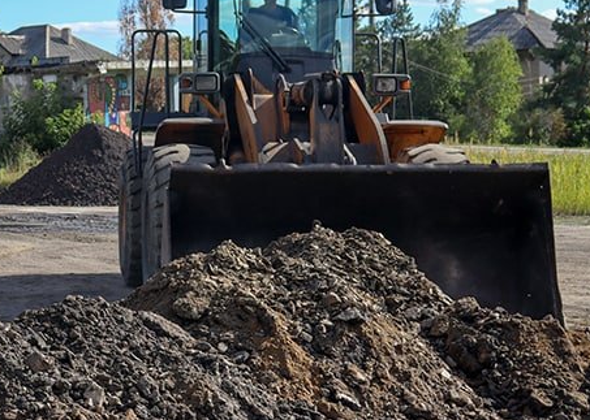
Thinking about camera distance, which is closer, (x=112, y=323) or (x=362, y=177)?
(x=112, y=323)

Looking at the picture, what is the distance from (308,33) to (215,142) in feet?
4.63

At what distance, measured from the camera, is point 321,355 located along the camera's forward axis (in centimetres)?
666

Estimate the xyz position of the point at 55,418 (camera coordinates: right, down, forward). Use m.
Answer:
(-0.94, 0.82, 5.44)

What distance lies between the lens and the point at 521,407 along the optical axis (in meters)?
6.52

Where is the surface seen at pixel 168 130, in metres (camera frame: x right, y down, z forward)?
(-1.07, -0.67, 11.85)

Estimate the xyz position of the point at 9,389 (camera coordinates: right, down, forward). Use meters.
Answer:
(-1.14, 0.72, 5.54)

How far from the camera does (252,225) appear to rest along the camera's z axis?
946 cm

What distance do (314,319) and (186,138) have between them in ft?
17.1

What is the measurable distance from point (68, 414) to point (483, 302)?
447cm

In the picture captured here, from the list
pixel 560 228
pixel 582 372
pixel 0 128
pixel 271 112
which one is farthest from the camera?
pixel 0 128

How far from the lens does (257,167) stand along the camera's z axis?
30.9ft

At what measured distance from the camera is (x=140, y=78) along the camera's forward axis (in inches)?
1480

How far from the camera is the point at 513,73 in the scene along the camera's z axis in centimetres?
5511

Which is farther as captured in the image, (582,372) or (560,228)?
(560,228)

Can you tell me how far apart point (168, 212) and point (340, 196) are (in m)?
1.18

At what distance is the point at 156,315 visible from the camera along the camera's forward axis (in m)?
6.67

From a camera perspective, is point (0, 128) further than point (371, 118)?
Yes

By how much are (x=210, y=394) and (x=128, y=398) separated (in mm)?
358

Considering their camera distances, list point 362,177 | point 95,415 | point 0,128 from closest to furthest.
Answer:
point 95,415, point 362,177, point 0,128

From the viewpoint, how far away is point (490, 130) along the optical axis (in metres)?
53.2

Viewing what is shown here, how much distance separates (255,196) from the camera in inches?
371

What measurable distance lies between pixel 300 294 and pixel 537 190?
112 inches
